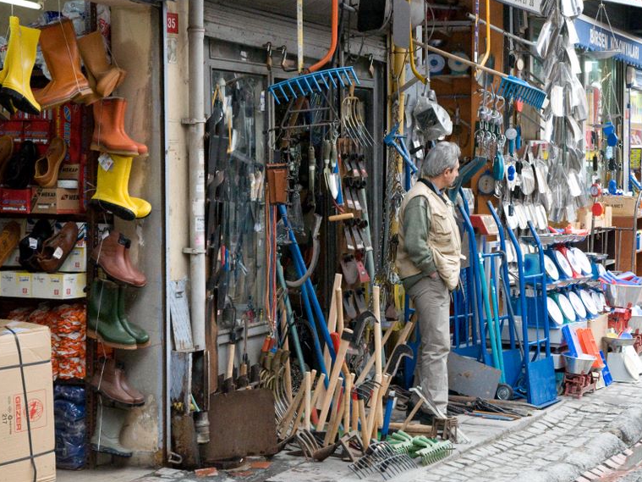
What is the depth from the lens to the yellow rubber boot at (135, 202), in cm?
653.5
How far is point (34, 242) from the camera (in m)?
6.617
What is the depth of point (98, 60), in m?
6.492
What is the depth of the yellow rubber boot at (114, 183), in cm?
646.5
